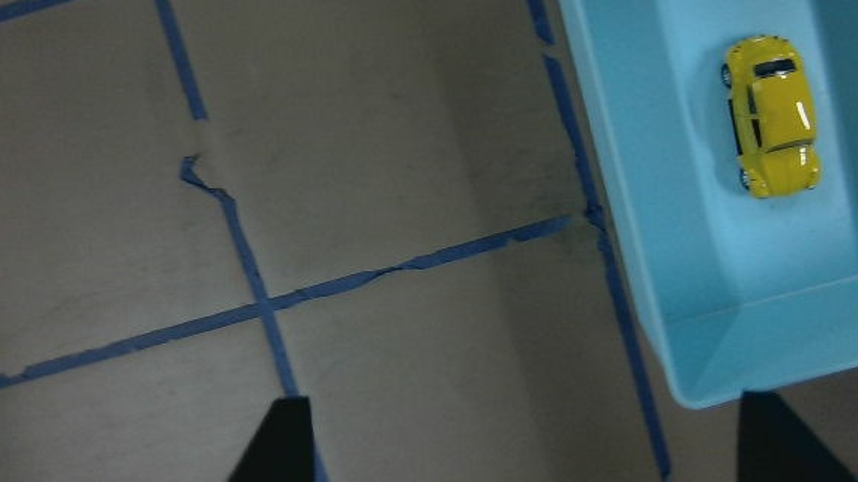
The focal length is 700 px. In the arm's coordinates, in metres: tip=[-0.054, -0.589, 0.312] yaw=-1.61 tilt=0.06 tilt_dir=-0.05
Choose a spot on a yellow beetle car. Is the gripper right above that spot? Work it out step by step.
Yellow beetle car: at (762, 73)
Spot straight below the gripper: (489, 225)
Gap right in the image ≈ 0.171 m
Gap up in the image ≈ 0.100 m
Image right, in the arm's axes = (cos(yaw), sin(yaw)) = (cos(-1.61), sin(-1.61)) = (-0.039, -0.999)
Image up, in the arm's axes = (-sin(yaw), cos(yaw)) = (0.999, -0.039)
Move = gap right × image right + gap up × image up = 0.171 × (-0.039, -0.999) + 0.100 × (0.999, -0.039) = (0.093, -0.175) m
Target = tip + move = (-0.054, -0.589) + (0.093, -0.175) = (0.039, -0.764) m
Distance to move = √(0.093² + (-0.175)²) = 0.198 m
Lined up (within 0.02 m)? 0.198 ≥ 0.02, so no
